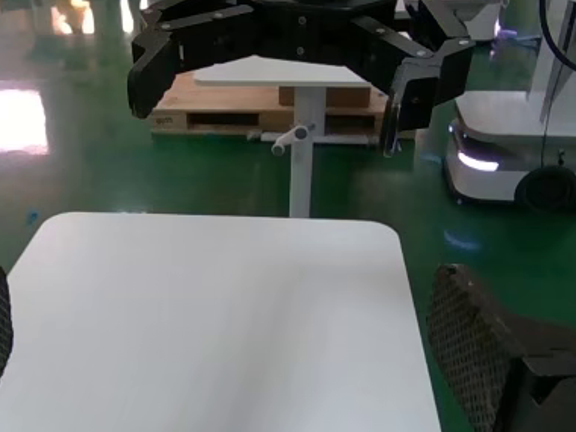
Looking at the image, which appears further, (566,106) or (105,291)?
(566,106)

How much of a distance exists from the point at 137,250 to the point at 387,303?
33.6 cm

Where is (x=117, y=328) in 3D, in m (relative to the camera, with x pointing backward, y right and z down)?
(-0.756, -0.202, 0.133)

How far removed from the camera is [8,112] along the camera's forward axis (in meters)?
3.093

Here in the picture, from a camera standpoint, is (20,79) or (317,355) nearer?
(317,355)

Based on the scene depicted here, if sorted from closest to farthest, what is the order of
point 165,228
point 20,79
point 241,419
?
point 241,419
point 165,228
point 20,79

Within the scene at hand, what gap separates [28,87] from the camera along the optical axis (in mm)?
3401

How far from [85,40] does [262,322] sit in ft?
12.349

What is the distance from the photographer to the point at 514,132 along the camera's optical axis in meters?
2.459

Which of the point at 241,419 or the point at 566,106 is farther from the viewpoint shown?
the point at 566,106

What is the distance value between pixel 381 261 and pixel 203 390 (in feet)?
1.062

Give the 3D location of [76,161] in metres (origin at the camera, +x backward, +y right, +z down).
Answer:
(-2.761, -0.914, -0.239)

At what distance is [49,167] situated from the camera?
2.700 metres

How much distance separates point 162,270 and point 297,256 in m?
0.182

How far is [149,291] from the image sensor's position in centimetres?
81.9

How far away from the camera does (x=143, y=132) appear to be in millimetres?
3079

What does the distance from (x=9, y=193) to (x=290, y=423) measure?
2.168 m

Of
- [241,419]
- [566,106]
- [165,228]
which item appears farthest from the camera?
[566,106]

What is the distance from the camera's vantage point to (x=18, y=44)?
12.868ft

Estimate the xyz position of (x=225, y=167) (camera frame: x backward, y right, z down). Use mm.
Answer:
(-2878, -281, -209)

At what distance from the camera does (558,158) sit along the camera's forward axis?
247.7 centimetres

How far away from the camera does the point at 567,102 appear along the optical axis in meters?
2.390

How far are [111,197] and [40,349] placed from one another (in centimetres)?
190.2
